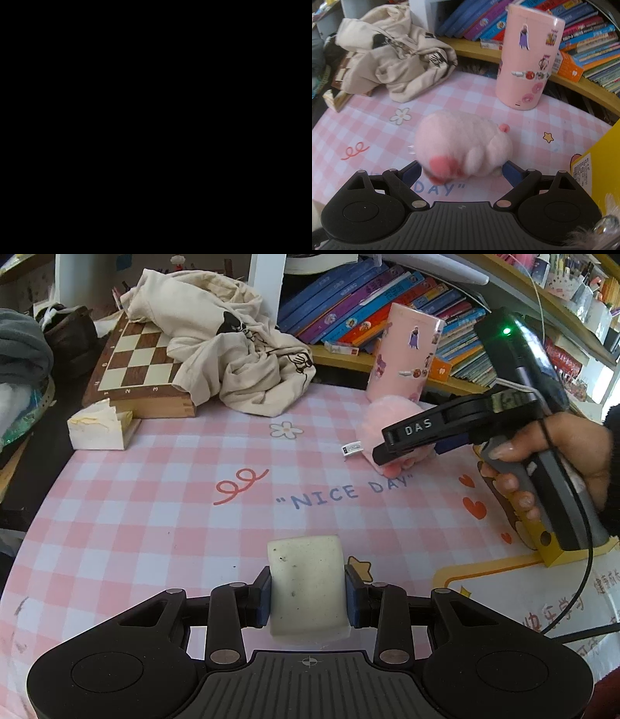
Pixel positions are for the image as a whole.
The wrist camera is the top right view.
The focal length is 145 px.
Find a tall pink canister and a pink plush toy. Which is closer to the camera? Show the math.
Tall pink canister: pixel (527, 57), depth ≈ 15.4 cm
Pink plush toy: pixel (462, 146), depth ≈ 11.6 cm
Compare the depths: 11.6 < 15.4
Closer to the camera: pink plush toy
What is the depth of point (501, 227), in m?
0.043
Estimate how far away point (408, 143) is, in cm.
19.7
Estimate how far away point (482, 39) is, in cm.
29.0
